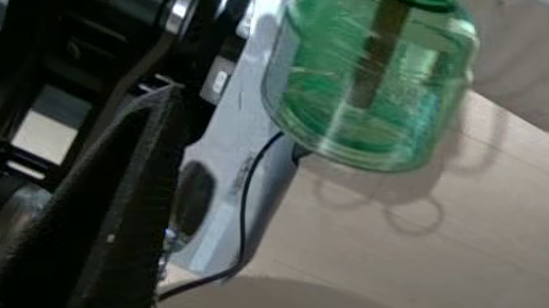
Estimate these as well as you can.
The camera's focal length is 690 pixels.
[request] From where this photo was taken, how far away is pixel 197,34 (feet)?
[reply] 2.9 ft.
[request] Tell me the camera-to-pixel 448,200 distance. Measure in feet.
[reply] 4.1 ft.
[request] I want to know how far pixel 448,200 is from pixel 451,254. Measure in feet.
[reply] 0.4 ft.
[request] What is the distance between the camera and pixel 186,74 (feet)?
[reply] 3.0 ft.
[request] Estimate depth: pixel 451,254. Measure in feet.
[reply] 4.3 ft.
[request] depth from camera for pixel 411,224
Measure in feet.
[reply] 4.2 ft.
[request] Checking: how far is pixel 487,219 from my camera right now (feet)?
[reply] 4.1 ft.
